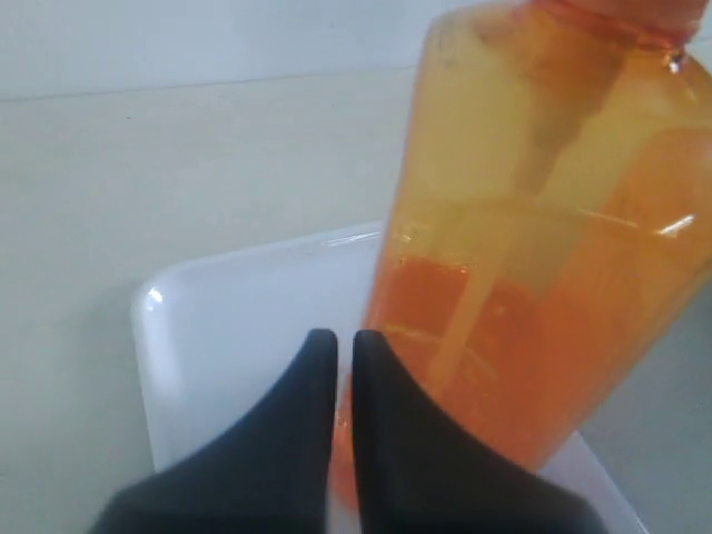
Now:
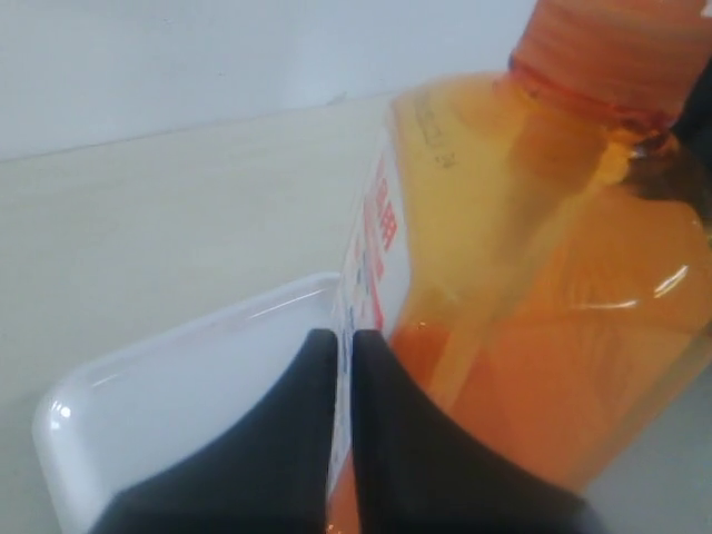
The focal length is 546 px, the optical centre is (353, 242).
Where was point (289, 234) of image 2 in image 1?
[377, 179]
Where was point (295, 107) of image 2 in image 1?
[405, 60]
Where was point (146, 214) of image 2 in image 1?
[250, 146]
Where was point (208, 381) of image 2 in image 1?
[280, 296]
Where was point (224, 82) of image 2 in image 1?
[337, 30]
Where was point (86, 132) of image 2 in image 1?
[209, 69]
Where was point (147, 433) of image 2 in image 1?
[222, 330]
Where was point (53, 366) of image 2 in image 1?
[155, 263]
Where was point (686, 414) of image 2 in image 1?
out of view
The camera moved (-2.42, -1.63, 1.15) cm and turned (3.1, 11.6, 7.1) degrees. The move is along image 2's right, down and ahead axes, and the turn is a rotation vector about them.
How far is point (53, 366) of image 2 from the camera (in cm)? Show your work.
Match in image 1: (155, 263)
Lens distortion: small
Without the rotation = (155, 263) rotated by (-3.1, -11.6, -7.1) degrees = (24, 331)
Parallax in y = 331 − 366 = -35 px
Pixels from centre = 331 − 242 = 89 px
Depth = (focal length × move down − pixels from centre × move ahead) / parallax = (546 × (-1.63) − 89 × 1.15) / (-35) = (-889.98 − 102.35) / (-35) = -992.33 / (-35) = 28.4 cm
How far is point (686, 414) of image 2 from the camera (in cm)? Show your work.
Match in image 1: out of view, so can't triangulate
Depth by eye ≈ 32.8 cm
